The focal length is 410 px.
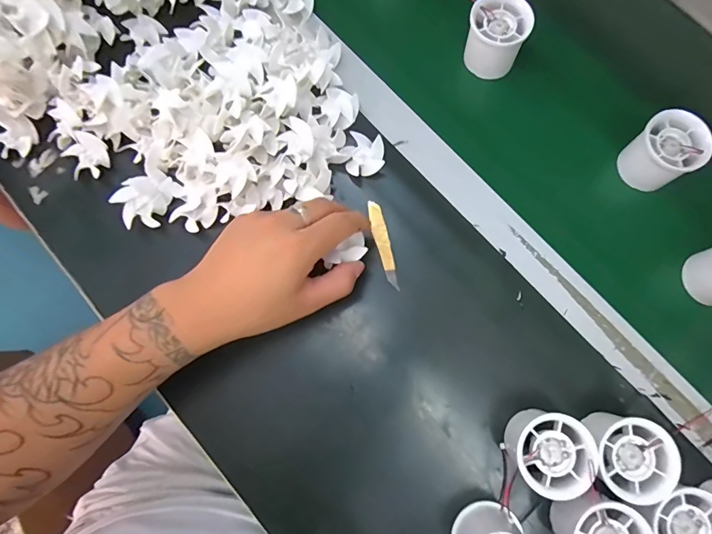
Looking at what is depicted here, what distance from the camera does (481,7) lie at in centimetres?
36.9

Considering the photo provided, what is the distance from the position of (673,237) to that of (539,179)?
0.14 metres

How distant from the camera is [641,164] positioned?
1.194 ft

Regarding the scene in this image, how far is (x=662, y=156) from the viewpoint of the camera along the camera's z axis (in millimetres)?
332

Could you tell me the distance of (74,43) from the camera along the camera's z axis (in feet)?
1.33

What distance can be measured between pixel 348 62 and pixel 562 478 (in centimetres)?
40.3

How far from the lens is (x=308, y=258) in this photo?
0.30 m

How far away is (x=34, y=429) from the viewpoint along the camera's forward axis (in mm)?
291

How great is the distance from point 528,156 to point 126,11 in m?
0.42

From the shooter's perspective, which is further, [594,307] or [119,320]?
[594,307]

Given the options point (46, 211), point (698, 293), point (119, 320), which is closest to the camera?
point (119, 320)

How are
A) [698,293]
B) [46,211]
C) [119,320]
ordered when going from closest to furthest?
[119,320] → [698,293] → [46,211]

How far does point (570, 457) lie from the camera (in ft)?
0.94

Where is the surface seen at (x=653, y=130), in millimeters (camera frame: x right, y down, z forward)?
(263, -120, 340)

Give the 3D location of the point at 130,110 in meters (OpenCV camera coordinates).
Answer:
(-0.197, -0.138, 0.385)

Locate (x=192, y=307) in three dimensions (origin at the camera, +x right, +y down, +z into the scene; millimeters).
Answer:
(-110, 28, 296)

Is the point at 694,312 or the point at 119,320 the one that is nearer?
the point at 119,320

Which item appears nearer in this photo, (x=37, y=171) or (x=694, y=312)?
(x=694, y=312)

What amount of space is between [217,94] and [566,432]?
40.5 cm

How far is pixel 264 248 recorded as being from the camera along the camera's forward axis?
29.5 cm

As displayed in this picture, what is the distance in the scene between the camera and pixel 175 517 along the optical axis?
15.61 inches

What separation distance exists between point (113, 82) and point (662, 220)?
525mm

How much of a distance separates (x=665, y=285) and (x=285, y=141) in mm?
384
